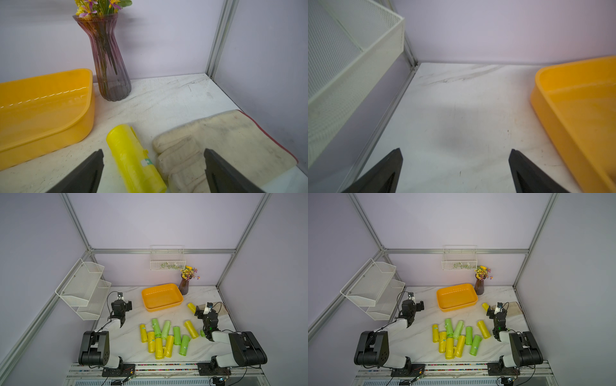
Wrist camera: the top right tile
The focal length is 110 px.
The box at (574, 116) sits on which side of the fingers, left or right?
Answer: The box at (574, 116)? right.
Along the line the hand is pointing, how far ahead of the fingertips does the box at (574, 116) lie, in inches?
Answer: Roughly 5.1 in ahead of the tips.
